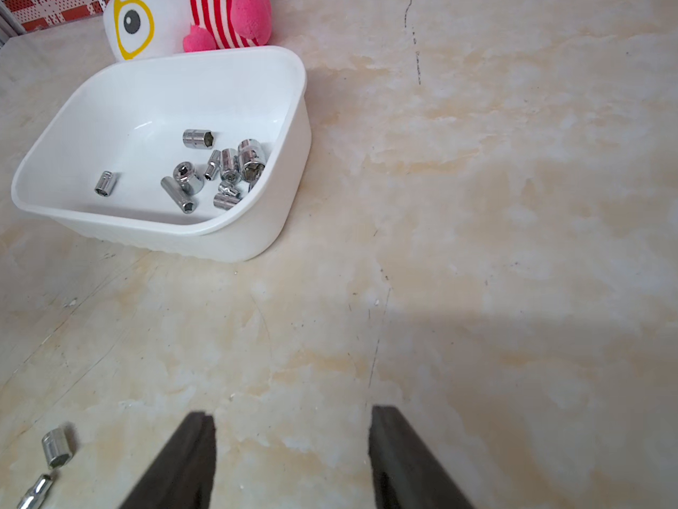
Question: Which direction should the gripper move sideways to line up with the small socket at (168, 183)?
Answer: left

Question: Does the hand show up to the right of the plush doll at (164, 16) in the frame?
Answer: yes

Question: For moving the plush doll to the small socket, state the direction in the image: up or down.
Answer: down

